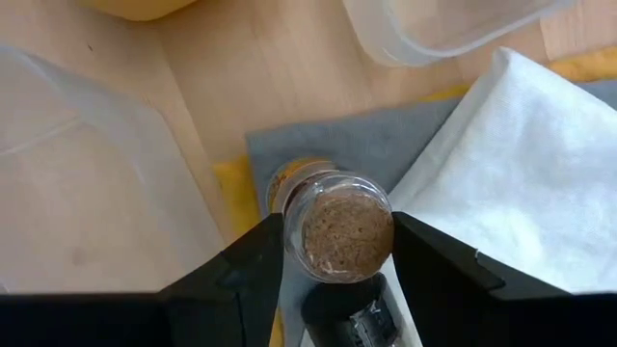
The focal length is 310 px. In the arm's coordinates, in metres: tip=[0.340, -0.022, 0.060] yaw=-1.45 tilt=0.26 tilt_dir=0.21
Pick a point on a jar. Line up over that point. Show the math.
Jar: pixel (333, 205)
Going straight down, the gripper lands at: (337, 227)
Gap right in the picture ≈ -0.002 m
Gap up in the picture ≈ 0.009 m
Picture right, in the arm's axes = (cos(yaw), sin(yaw)) = (cos(-1.45), sin(-1.45)) = (0.121, -0.993)
Picture up, in the arm's axes = (-sin(yaw), cos(yaw)) = (0.993, 0.121)
Move = gap right × picture right + gap up × picture up = -0.002 × (0.121, -0.993) + 0.009 × (0.993, 0.121) = (0.009, 0.003) m
Goal = tip + move = (0.340, -0.022) + (0.009, 0.003) = (0.349, -0.019) m
Length of the move = √(0.009² + 0.003²) = 0.009 m
Lined up to begin with (within 0.02 m)? 0.009 < 0.02, so yes
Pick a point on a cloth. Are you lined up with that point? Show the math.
Cloth: pixel (583, 66)
Going straight down, the gripper lands at: (337, 227)
Gap right in the picture ≈ 0.137 m
Gap up in the picture ≈ 0.070 m
Picture right, in the arm's axes = (cos(yaw), sin(yaw)) = (cos(-1.45), sin(-1.45)) = (0.121, -0.993)
Picture up, in the arm's axes = (-sin(yaw), cos(yaw)) = (0.993, 0.121)
Move = gap right × picture right + gap up × picture up = 0.137 × (0.121, -0.993) + 0.070 × (0.993, 0.121) = (0.086, -0.128) m
Goal = tip + move = (0.340, -0.022) + (0.086, -0.128) = (0.426, -0.150) m
Length of the move = √(0.086² + (-0.128)²) = 0.154 m
Lined up (within 0.02 m)? 0.154 ≥ 0.02, so no
